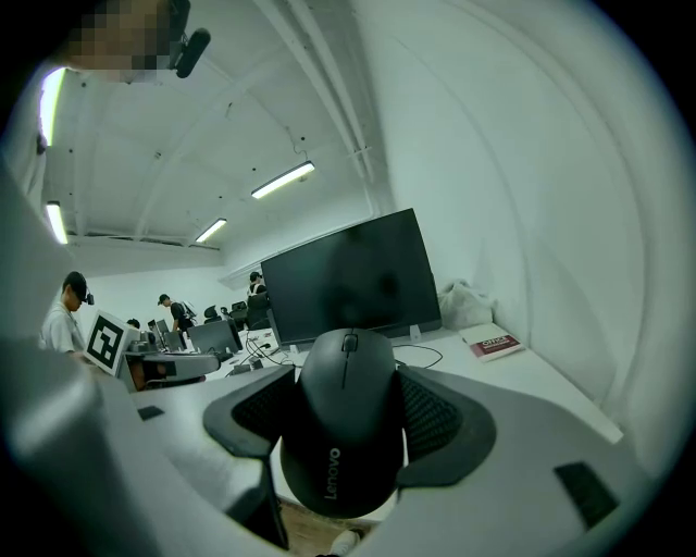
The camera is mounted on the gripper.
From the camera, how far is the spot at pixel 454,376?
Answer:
approximately 0.074 m
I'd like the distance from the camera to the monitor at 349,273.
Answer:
approximately 0.529 m
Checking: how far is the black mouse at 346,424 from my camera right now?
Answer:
approximately 0.072 m
